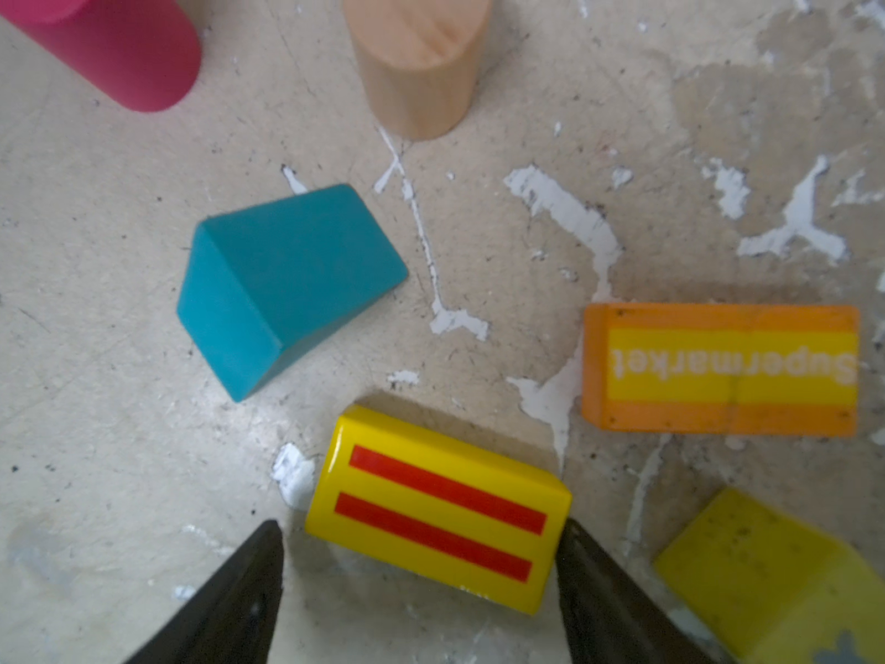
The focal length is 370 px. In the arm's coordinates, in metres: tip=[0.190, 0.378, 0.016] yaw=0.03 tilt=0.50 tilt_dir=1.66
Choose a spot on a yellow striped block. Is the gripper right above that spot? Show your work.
Yellow striped block: at (438, 513)
Spot straight below the gripper: (412, 542)
Offset right in the picture ~ 0.007 m
Offset up in the picture ~ 0.009 m
Picture right, in the arm's axes = (cos(yaw), sin(yaw)) = (cos(0.03), sin(0.03)) = (1.000, 0.030)
Picture up, in the arm's axes = (-sin(yaw), cos(yaw)) = (-0.030, 1.000)
Move = offset right * picture right + offset up * picture up = 0.007 * (1.000, 0.030) + 0.009 * (-0.030, 1.000) = (0.007, 0.009) m
Target = tip + move = (0.190, 0.378) + (0.007, 0.009) = (0.197, 0.387) m
Distance to move = sqrt(0.007**2 + 0.009**2) = 0.011 m
Lined up (within 0.02 m)? 0.011 < 0.02, so yes
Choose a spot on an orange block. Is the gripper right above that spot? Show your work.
Orange block: at (720, 369)
Spot straight below the gripper: (412, 542)
Offset right in the picture ~ 0.073 m
Offset up in the picture ~ 0.041 m
Picture right, in the arm's axes = (cos(yaw), sin(yaw)) = (cos(0.03), sin(0.03)) = (1.000, 0.030)
Picture up, in the arm's axes = (-sin(yaw), cos(yaw)) = (-0.030, 1.000)
Move = offset right * picture right + offset up * picture up = 0.073 * (1.000, 0.030) + 0.041 * (-0.030, 1.000) = (0.072, 0.043) m
Target = tip + move = (0.190, 0.378) + (0.072, 0.043) = (0.262, 0.421) m
Distance to move = sqrt(0.072**2 + 0.043**2) = 0.084 m
Lined up (within 0.02 m)? 0.084 >= 0.02, so no
